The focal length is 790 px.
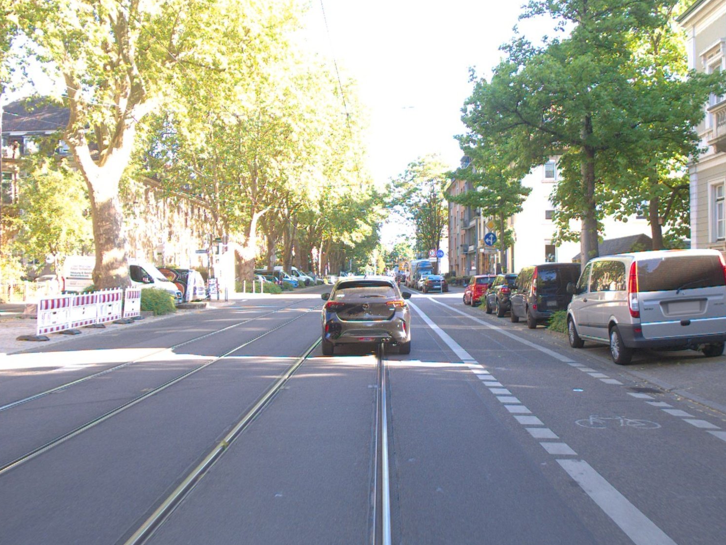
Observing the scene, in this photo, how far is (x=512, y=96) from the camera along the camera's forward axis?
17720mm

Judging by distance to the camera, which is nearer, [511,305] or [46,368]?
[46,368]

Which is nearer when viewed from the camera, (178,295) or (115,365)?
(115,365)

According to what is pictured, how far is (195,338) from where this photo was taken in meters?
19.7

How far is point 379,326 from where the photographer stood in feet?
46.7

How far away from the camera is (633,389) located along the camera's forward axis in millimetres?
10828

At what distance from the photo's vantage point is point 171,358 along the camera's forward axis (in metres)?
15.0

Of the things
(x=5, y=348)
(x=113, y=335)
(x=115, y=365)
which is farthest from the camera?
(x=113, y=335)

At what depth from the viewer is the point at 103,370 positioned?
13.4 m

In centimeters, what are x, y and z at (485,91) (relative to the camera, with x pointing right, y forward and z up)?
(277, 1782, 390)

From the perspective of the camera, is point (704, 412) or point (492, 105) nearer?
point (704, 412)

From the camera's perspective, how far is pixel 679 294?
42.6 feet

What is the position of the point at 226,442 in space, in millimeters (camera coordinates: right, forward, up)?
(-1236, 7269, -1475)

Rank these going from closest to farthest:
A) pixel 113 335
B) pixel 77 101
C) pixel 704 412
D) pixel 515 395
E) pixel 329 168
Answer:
pixel 704 412 → pixel 515 395 → pixel 113 335 → pixel 77 101 → pixel 329 168

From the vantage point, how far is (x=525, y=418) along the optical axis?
8.45 metres

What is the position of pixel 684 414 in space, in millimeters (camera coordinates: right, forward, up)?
(3628, 8772, -1529)

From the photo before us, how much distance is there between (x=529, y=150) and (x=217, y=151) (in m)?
49.3

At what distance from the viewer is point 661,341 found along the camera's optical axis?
1298cm

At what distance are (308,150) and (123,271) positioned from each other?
29.0 meters

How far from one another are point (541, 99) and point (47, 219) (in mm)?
36654

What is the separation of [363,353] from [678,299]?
5739 mm

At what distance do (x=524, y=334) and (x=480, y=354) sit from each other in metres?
5.91

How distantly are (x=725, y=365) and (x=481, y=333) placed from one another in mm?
8577
